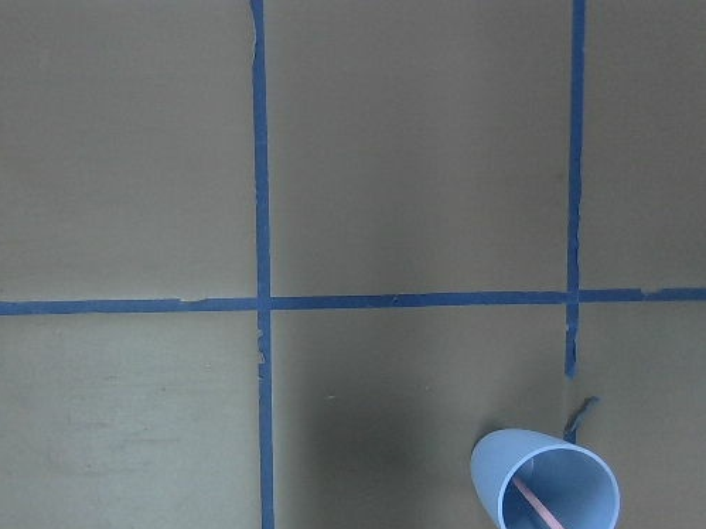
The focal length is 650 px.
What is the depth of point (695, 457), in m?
0.53
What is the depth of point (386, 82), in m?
0.49
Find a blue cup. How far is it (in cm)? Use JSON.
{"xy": [570, 480], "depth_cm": 47.2}
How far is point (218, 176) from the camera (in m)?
0.50
